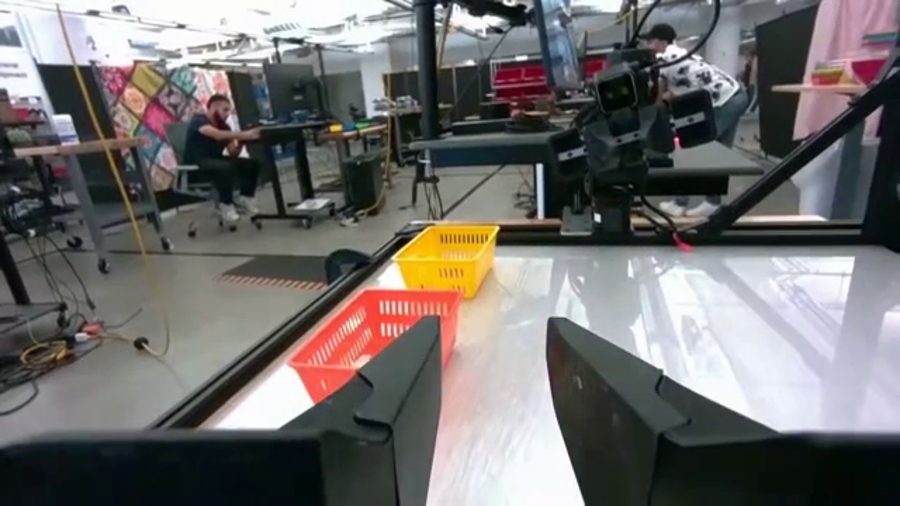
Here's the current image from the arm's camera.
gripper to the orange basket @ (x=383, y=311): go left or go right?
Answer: Left.
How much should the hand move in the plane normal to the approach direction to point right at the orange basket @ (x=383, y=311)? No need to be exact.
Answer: Left by 9 cm and down by 16 cm.
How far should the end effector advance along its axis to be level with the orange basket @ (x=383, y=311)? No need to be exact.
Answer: 34 cm.
